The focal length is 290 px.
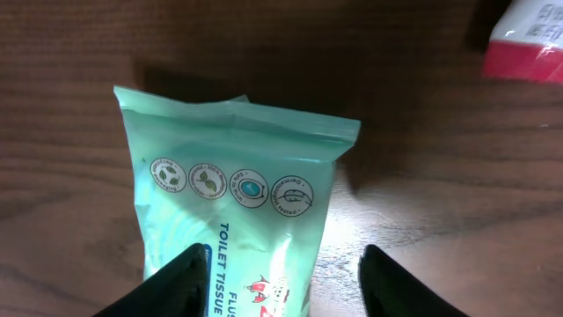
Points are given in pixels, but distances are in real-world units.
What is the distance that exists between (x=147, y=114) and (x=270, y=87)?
47 millimetres

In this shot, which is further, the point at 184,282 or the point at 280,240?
the point at 280,240

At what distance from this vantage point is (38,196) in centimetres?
14.2

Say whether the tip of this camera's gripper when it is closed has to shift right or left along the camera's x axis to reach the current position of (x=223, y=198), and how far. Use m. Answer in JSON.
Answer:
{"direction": "left", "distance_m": 0.020}

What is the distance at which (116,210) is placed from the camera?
0.14 meters

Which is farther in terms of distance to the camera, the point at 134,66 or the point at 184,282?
the point at 134,66

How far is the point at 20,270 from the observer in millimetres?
160

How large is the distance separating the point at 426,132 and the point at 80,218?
6.44 inches

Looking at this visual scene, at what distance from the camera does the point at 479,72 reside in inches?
3.76

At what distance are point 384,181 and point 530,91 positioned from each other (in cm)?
5.6

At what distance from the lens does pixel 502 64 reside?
8.7cm

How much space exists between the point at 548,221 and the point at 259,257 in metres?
0.11

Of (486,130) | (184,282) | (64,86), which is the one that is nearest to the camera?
(184,282)

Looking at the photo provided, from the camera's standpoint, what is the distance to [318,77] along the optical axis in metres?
0.10

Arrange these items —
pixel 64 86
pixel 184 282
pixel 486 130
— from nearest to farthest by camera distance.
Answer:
pixel 184 282 < pixel 486 130 < pixel 64 86

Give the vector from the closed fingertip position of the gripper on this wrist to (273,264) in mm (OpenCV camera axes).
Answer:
(-3, 6, 11)

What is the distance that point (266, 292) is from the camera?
108 millimetres

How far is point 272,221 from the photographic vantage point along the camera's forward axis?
102 mm

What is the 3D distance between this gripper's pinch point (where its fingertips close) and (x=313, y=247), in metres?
0.02

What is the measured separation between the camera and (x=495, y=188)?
0.347 ft

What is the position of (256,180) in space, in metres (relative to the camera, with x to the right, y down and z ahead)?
(-0.009, 0.008, 0.099)

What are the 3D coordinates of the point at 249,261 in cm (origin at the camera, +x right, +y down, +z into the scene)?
(-1.3, 3.8, 10.6)

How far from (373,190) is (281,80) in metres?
0.06

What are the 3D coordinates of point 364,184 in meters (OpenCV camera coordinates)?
(0.032, 0.010, 0.114)

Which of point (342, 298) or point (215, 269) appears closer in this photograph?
point (215, 269)

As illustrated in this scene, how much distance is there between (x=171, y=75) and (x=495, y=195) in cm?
13.3

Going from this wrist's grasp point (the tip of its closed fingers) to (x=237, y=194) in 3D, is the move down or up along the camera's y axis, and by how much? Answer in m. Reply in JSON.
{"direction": "up", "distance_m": 0.021}
